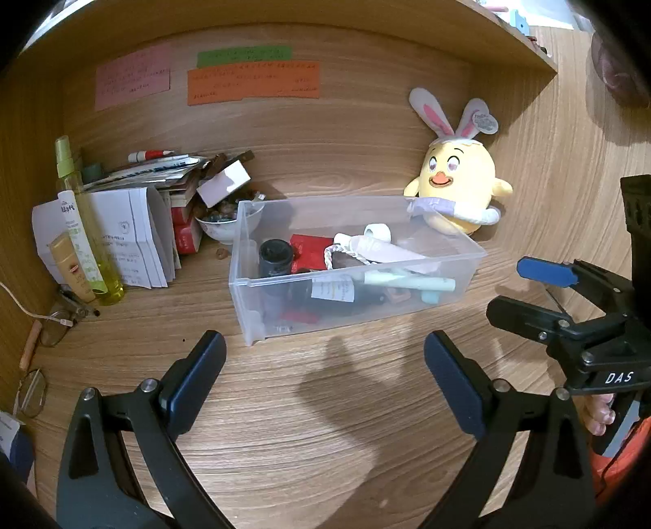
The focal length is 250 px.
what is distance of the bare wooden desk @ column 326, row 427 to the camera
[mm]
161 millimetres

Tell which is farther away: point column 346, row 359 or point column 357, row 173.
Point column 357, row 173

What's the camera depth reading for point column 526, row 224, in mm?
330 millimetres

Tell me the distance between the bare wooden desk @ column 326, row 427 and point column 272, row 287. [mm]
117 millimetres

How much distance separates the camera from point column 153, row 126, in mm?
281 millimetres

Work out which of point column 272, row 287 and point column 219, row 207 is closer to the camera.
Point column 272, row 287

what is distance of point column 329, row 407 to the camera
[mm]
176 millimetres

